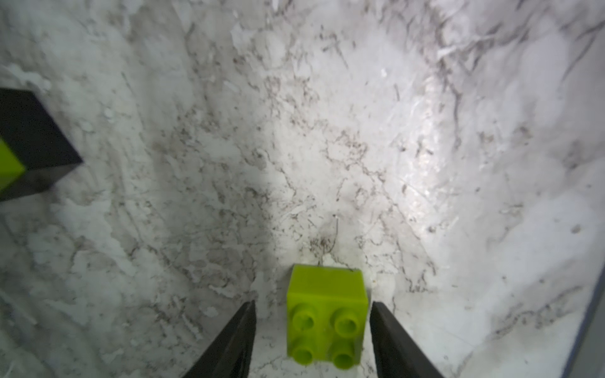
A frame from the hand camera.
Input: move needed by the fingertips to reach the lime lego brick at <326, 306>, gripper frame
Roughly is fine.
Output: 7 mm to the right / 14 mm up / 8 mm back
